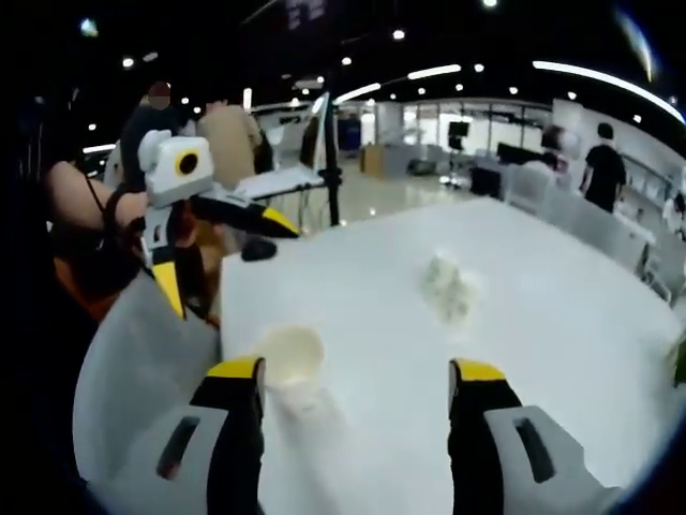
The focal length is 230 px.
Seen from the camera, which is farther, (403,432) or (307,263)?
(307,263)

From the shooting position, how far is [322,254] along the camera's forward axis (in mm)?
561

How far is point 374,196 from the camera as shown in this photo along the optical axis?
3.890 metres

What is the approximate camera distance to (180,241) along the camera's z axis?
0.713 ft

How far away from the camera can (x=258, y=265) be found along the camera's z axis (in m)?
0.524

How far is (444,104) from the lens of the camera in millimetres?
4590

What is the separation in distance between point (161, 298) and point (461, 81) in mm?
6226

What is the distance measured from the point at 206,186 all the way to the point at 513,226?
92.5 centimetres

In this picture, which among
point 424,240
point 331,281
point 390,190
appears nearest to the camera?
point 331,281

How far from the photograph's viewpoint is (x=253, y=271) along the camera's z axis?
0.500 meters

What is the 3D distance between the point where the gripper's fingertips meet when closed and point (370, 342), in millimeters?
208

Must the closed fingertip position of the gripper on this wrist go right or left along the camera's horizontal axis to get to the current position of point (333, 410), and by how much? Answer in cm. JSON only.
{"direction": "left", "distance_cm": 3.7}

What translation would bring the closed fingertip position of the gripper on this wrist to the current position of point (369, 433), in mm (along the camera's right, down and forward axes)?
(5, 140, 74)

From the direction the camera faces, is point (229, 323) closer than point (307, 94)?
Yes

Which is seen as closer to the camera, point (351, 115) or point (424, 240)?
point (424, 240)

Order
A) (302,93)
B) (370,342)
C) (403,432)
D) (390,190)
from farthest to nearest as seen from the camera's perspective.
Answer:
(302,93) > (390,190) > (370,342) > (403,432)

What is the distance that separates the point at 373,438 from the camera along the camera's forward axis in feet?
0.647

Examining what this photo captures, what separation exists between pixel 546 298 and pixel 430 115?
6.135m

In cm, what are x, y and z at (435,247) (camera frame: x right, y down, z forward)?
(21.4, -3.6, 57.6)

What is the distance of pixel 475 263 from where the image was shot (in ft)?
1.651

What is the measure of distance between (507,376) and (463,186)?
5.096m

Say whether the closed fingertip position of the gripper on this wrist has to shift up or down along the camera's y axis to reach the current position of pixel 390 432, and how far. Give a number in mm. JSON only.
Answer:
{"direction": "down", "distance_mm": 140}

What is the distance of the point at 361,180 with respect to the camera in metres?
5.038

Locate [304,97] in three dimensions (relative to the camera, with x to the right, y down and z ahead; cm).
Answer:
(-132.9, -435.6, 479.9)

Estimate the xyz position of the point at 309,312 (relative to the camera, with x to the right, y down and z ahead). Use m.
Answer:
(-0.079, 0.090, 0.383)

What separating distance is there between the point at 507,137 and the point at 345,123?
4.196m

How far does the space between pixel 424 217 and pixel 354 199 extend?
10.348ft
